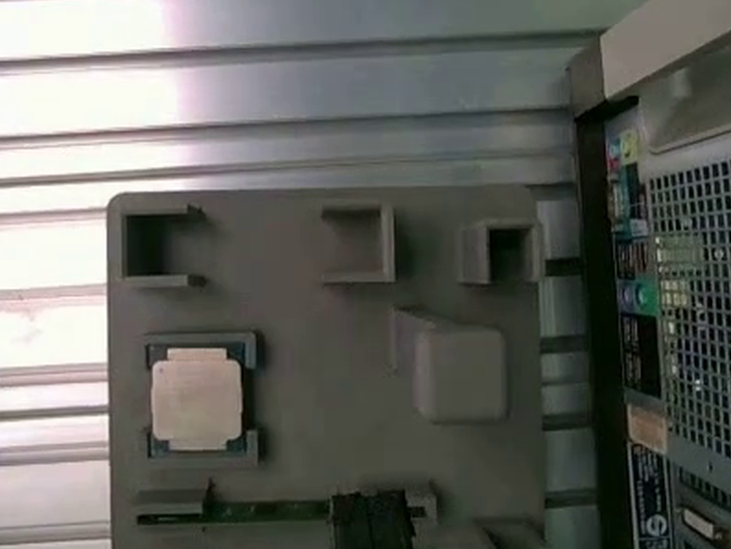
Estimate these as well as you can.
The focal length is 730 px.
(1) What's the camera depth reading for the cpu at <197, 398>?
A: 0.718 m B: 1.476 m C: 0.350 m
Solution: C
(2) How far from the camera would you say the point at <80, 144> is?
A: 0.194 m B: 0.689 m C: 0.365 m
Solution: C
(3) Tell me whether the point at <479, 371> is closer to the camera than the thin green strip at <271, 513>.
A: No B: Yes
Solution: B
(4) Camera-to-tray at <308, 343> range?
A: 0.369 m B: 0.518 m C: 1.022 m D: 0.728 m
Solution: A
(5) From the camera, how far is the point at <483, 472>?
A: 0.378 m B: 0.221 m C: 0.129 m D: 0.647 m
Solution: A
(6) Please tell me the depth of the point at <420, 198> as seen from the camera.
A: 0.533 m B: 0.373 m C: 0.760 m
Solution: B
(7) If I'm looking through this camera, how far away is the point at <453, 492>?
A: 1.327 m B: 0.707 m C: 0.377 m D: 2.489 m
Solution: C
